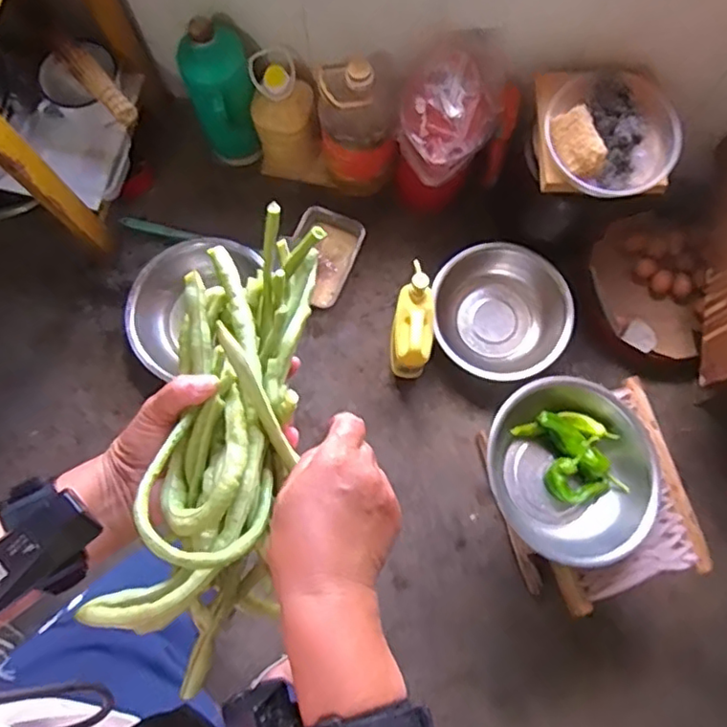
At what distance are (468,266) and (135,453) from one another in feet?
3.066

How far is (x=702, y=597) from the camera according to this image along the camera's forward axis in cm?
119.0

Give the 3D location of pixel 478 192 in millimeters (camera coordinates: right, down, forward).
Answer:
(227, -336, 1223)

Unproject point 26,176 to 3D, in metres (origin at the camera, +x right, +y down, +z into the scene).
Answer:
(-0.512, -0.284, 0.943)

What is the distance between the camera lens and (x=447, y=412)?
125.3cm

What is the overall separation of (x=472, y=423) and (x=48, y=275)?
917mm

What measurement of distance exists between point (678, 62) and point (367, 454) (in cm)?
102.7

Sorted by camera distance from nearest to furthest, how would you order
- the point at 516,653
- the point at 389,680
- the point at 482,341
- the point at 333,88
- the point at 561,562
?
1. the point at 389,680
2. the point at 561,562
3. the point at 333,88
4. the point at 516,653
5. the point at 482,341

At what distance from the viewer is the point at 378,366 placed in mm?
1274

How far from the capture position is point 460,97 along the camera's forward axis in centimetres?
97.8

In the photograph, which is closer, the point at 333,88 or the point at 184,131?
the point at 333,88

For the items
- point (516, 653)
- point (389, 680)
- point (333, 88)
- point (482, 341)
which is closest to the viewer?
point (389, 680)

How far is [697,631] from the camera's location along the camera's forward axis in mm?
1177

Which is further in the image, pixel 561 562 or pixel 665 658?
pixel 665 658

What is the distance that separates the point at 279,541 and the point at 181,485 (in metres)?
0.087

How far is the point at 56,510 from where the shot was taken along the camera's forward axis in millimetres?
345

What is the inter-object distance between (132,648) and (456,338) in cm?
86.8

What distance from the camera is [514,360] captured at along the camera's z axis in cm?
126.1

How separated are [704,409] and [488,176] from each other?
627mm

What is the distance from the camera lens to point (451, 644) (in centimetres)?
115.5

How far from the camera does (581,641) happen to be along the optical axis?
1.125 metres

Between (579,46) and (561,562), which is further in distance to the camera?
(579,46)

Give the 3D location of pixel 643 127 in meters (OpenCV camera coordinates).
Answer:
(0.430, -0.362, 0.954)
